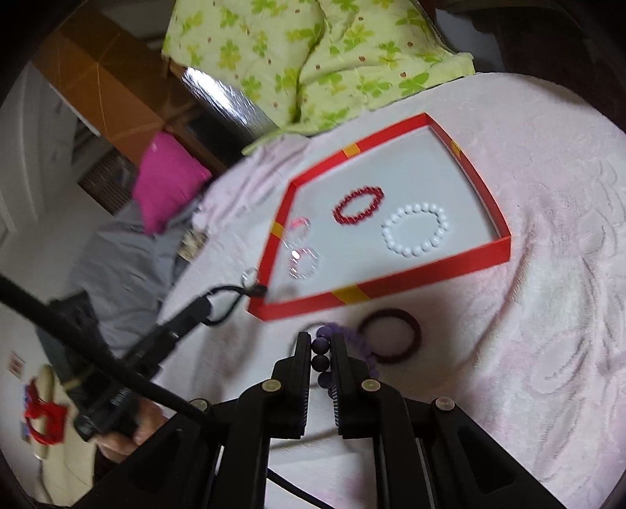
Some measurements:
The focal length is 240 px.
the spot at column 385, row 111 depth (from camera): 44.1 centimeters
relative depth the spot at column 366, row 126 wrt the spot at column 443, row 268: 28.7 centimeters
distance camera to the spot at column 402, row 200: 24.0 centimeters
